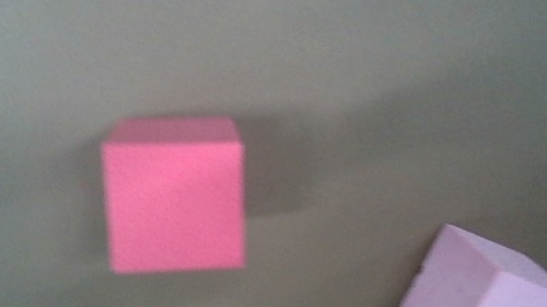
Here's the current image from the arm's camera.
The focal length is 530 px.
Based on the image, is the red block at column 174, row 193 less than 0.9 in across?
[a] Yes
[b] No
[b] No
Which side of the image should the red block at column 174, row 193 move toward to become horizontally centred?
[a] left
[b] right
[b] right
